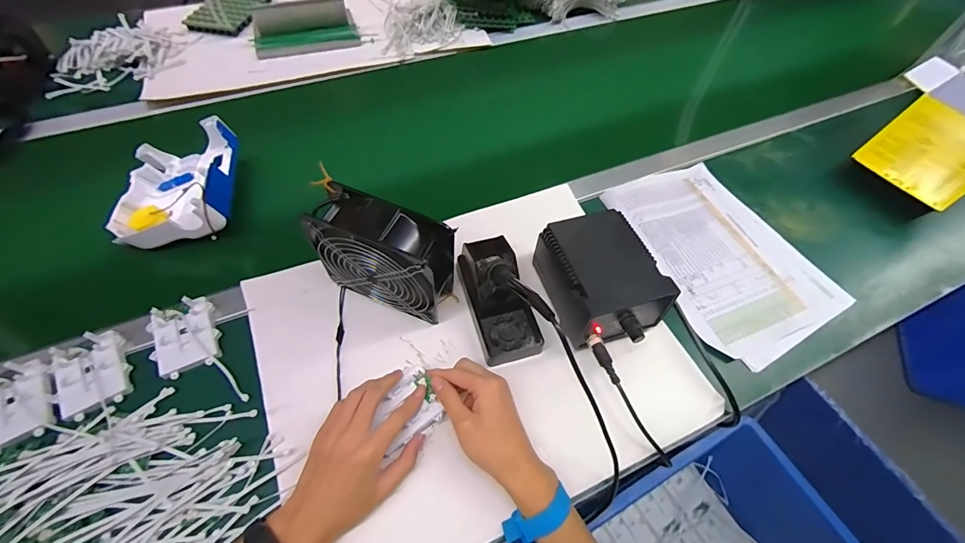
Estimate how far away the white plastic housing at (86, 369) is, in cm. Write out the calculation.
Edge pixels: (56, 393), (131, 367)
True size ≈ 8.8 cm
Apparent size = sqrt((131 - 56)^2 + (393 - 367)^2) = 79 px
Focal length ≈ 410 px
Distance = focal length * true size / apparent size = 410 * 8.8 / 79 = 45.7 cm
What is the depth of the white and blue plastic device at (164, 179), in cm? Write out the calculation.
Edge pixels: (212, 115), (212, 238)
True size ≈ 17.6 cm
Apparent size = 238 - 115 = 123 px
Distance = focal length * true size / apparent size = 410 * 17.6 / 123 = 58.7 cm
